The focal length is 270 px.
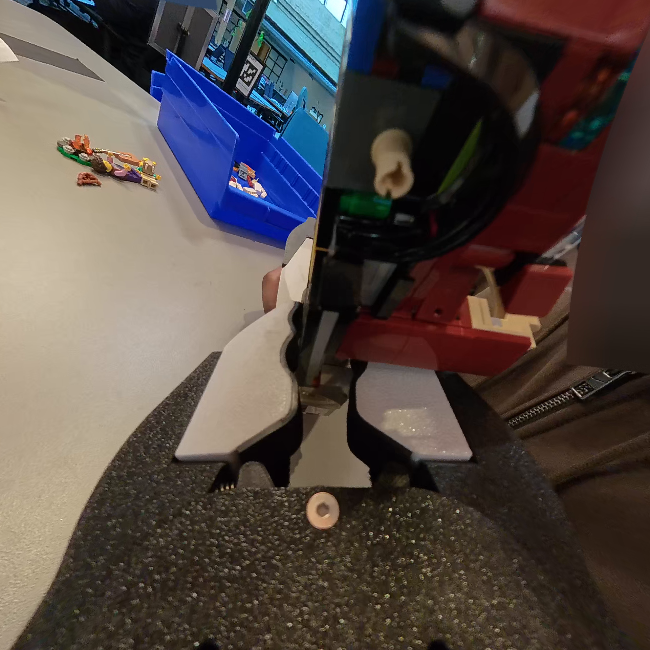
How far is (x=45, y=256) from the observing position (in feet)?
0.574

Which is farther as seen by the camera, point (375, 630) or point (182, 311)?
point (182, 311)

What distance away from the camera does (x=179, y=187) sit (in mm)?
357

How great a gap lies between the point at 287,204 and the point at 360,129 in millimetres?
536

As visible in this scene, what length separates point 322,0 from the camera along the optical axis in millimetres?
3847

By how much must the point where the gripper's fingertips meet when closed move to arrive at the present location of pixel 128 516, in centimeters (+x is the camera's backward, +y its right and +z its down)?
(9.2, -3.7, 4.6)

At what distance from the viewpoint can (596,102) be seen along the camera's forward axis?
0.041 meters

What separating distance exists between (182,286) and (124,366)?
0.094m

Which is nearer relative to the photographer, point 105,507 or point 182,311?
point 105,507

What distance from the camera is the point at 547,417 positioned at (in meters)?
0.182

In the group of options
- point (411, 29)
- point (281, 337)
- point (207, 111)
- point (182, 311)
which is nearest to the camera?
point (411, 29)

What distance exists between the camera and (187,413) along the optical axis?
0.073m

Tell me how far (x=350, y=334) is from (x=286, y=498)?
4.1 cm

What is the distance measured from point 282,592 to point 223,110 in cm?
63.6

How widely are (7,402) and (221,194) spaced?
278 mm

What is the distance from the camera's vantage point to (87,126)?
31.8 centimetres

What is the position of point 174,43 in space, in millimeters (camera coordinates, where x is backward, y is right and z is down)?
(-1395, -768, -1442)

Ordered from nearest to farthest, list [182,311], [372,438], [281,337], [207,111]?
[372,438], [281,337], [182,311], [207,111]

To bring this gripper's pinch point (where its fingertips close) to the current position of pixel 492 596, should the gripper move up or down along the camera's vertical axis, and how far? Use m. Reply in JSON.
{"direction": "down", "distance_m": 0.050}

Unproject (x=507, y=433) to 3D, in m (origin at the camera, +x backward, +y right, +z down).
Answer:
(-0.067, 0.045, 0.027)

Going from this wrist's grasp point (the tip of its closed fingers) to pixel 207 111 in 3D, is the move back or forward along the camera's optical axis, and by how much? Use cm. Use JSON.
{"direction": "forward", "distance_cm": 19.1}

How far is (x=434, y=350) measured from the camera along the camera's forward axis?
0.249 ft

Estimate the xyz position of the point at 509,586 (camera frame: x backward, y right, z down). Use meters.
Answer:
(-0.041, 0.028, 0.039)

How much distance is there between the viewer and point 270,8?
4.009m

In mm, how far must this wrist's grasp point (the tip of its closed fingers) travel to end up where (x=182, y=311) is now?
132

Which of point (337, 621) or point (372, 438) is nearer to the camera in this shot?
point (337, 621)
